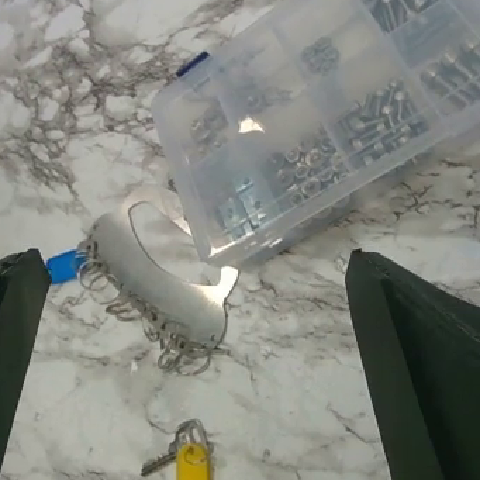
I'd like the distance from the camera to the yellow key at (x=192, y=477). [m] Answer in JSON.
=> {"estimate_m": 0.322}
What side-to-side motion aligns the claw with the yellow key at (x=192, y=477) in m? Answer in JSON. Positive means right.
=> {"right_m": -0.007}
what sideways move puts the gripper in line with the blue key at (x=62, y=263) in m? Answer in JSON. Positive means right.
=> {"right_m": -0.113}
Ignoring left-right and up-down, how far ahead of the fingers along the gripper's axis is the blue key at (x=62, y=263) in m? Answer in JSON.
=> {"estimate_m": 0.158}
